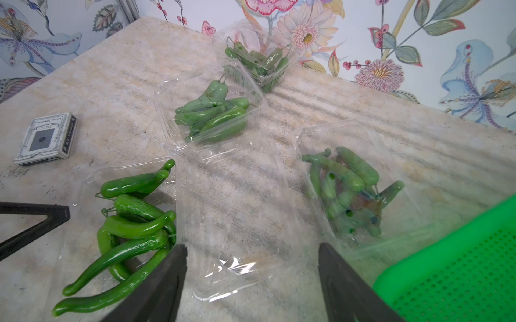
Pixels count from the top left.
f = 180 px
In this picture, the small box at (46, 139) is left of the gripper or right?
left
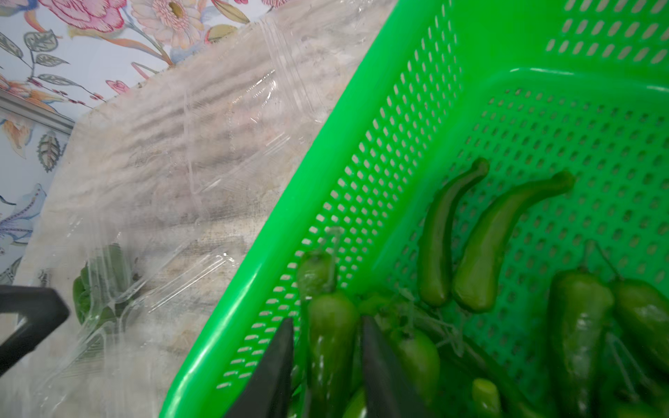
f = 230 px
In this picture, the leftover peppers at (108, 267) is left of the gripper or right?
left
